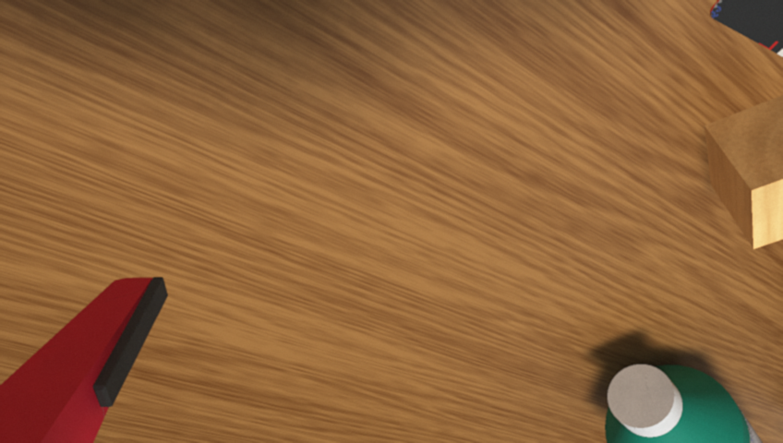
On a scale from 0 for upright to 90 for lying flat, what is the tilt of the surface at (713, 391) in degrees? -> about 10°
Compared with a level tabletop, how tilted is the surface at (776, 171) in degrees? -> about 90°
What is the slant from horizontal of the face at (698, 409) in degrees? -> about 78°
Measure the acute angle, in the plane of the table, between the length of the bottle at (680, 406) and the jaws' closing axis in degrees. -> about 57°
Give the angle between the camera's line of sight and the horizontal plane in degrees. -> about 43°
